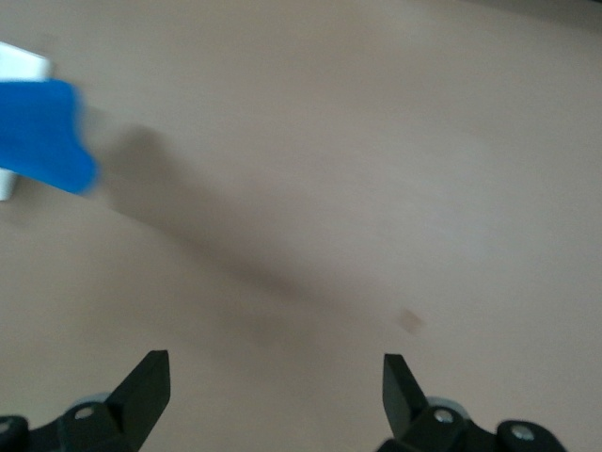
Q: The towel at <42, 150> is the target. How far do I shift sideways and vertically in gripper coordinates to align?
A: 27.0 centimetres left; 11.6 centimetres up
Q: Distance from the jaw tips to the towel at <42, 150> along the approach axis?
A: 24.6 centimetres
